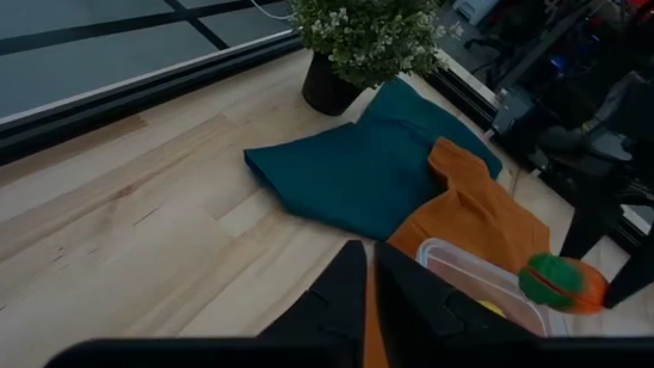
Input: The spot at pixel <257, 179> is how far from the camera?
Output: 39.1 centimetres
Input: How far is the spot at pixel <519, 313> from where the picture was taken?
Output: 37.3 centimetres
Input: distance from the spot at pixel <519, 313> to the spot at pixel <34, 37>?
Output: 191.8 centimetres
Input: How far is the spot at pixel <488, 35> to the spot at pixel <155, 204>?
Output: 398.3 centimetres
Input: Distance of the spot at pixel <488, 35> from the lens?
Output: 364.7 centimetres
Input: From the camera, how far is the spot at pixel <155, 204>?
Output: 32.5 centimetres
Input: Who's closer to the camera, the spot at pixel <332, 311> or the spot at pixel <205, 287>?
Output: The spot at pixel <332, 311>
